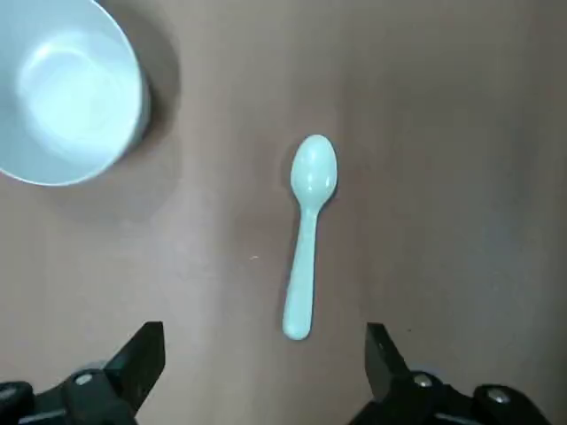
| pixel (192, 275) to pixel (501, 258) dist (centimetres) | 25.6 |
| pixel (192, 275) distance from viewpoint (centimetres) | 28.5 |
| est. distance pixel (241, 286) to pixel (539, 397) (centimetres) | 28.2 |
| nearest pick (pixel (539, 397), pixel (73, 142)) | pixel (73, 142) |
